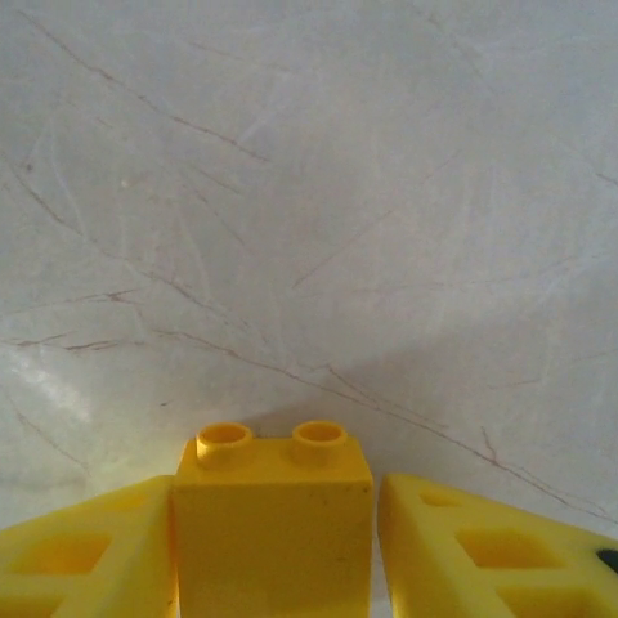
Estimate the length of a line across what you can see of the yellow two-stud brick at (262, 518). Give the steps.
Physical span ~ 3.1 cm
Edges: (173, 518), (374, 518)
Span in pixels = 374 - 173 = 201 px
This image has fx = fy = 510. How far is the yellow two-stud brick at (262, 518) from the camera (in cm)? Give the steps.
Distance from the camera = focal length * physical span / span in pixels = 510 * 3.1 / 201 = 7.9 cm
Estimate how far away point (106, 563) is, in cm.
6.2
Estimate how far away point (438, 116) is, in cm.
8.2
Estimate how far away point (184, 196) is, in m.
0.084
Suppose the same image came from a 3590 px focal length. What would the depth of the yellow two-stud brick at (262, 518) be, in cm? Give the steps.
Distance from the camera = focal length * physical span / span in pixels = 3590 * 3.1 / 201 = 55.4 cm
